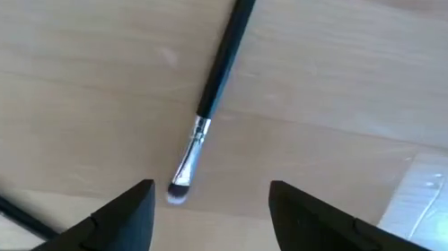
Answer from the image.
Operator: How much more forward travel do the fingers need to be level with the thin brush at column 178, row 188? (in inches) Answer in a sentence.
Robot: In the pointing direction, the distance still to close between the jaws and the thin brush at column 178, row 188 is 0.4 inches.
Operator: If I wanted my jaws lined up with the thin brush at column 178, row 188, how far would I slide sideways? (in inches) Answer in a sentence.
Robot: Compared with the fingertips, the thin brush at column 178, row 188 sits off to the side by 0.6 inches to the left.
